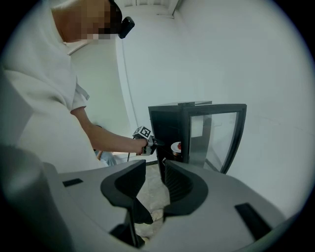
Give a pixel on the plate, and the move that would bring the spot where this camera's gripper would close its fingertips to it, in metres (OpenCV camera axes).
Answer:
[175,147], offset (0.166, 0.145, 0.529)

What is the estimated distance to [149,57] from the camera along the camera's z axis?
764 mm

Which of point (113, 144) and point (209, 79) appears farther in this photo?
point (209, 79)

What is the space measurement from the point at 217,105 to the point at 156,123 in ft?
1.49

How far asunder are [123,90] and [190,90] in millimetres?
912

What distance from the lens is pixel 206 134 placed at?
1.113 feet

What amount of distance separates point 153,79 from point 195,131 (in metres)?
0.84

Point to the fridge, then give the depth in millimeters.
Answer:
[169, 125], 645 millimeters

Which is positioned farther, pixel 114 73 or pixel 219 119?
pixel 114 73

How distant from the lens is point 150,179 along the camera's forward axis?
1.00 metres

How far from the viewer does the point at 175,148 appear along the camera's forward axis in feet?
2.04

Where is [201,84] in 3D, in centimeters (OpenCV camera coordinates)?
(65.0, -59.5, 93.1)

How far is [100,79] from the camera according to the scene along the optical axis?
2.888 ft

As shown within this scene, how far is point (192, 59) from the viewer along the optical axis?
808 millimetres

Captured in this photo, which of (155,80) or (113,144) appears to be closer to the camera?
(113,144)

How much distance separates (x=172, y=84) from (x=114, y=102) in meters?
0.89

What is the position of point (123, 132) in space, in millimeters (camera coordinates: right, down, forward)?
(-579, 128, 1190)

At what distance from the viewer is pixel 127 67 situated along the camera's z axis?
2.516 ft

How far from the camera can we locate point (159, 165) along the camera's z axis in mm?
795
